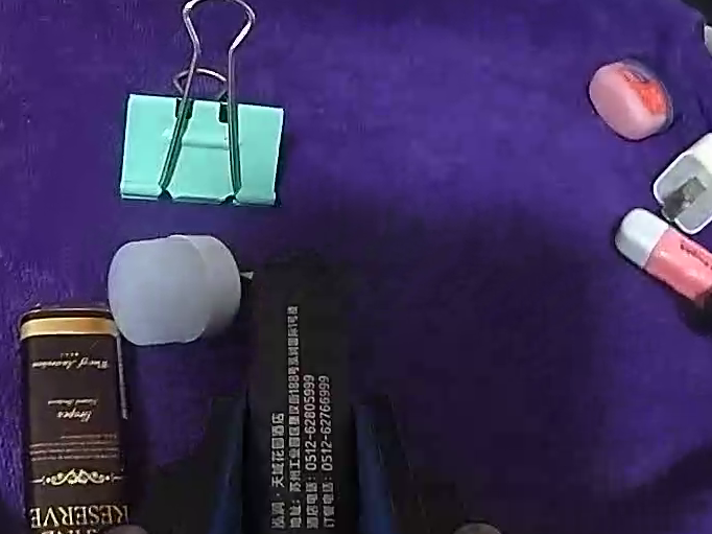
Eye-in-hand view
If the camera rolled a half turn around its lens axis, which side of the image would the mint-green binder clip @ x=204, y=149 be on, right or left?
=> Right.
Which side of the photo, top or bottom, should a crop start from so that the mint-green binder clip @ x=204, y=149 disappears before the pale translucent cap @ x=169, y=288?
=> Top.
